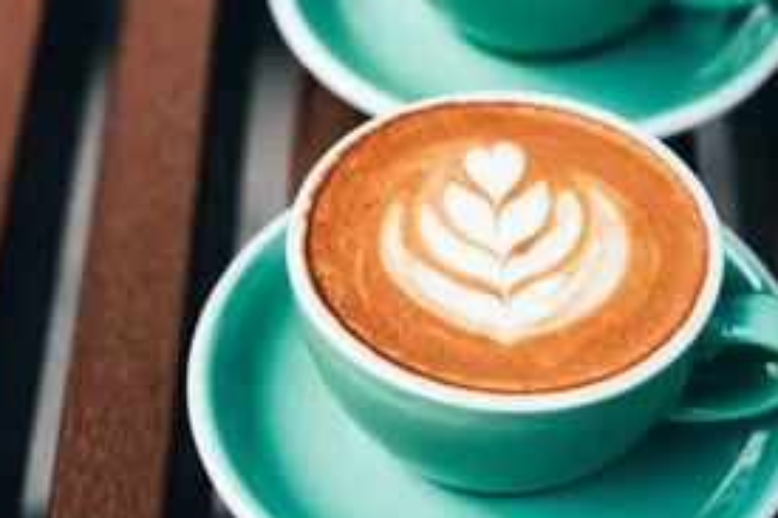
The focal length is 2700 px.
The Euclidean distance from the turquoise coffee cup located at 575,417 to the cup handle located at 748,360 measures 6.3 centimetres.
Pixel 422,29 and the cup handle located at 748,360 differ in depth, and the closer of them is the cup handle located at 748,360.
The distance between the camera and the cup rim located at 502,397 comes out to 57.6 centimetres.
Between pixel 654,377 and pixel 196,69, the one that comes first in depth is pixel 654,377.
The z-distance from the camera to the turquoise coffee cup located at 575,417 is 57.9 centimetres.
